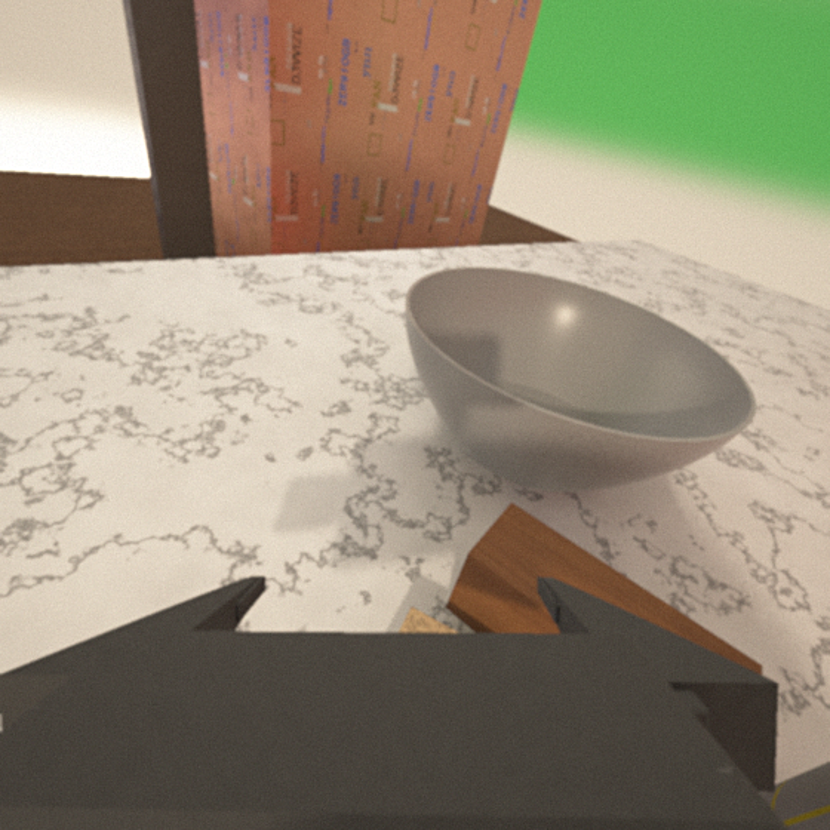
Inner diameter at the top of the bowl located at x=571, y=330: 238 mm
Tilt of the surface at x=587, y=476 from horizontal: 61 degrees
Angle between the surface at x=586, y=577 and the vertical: 90 degrees
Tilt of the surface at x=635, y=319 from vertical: 12 degrees
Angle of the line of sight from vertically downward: 54 degrees
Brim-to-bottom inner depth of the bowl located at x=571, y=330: 92 mm
